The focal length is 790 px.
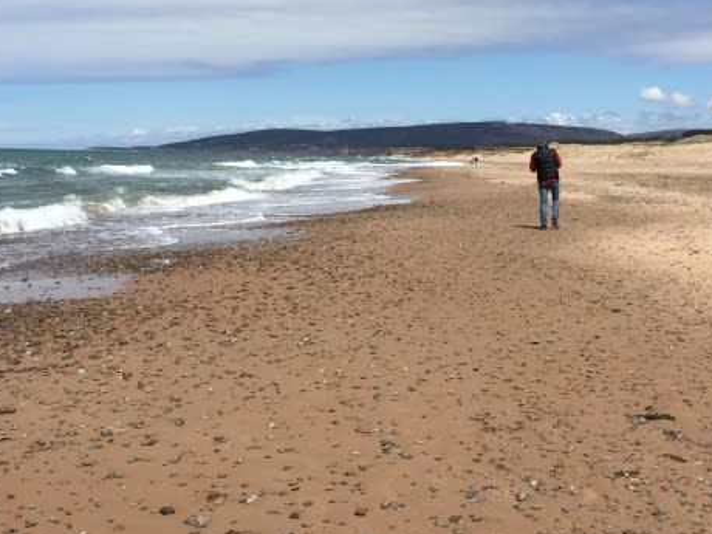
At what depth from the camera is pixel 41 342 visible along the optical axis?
8.35 metres

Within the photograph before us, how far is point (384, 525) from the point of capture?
453 cm

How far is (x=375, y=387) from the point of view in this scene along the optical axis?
22.2 ft

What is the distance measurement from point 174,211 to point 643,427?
2254cm

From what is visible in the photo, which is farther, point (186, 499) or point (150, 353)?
point (150, 353)

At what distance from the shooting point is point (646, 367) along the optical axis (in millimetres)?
7158

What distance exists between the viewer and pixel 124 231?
65.2 ft

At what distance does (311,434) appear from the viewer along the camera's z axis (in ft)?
19.1

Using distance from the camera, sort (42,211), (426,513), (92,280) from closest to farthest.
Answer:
(426,513), (92,280), (42,211)

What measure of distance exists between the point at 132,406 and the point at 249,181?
40.7 metres

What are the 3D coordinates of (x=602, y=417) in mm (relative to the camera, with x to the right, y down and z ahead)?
(1866, 1133, 5992)

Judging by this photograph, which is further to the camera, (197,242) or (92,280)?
(197,242)

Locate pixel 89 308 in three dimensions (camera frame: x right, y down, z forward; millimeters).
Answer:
(-3353, 523, 10053)

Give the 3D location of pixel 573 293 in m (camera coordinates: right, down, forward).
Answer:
(2.85, 0.34, 10.36)

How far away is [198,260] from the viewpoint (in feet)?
46.2

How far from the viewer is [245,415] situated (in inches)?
244

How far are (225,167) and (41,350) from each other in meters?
70.0

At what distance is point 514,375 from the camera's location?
23.0 feet

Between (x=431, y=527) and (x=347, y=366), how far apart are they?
118 inches

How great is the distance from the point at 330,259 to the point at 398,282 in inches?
104

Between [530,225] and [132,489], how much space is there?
14.8 meters

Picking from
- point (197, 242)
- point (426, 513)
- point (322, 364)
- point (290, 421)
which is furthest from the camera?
point (197, 242)

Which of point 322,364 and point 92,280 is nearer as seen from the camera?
point 322,364
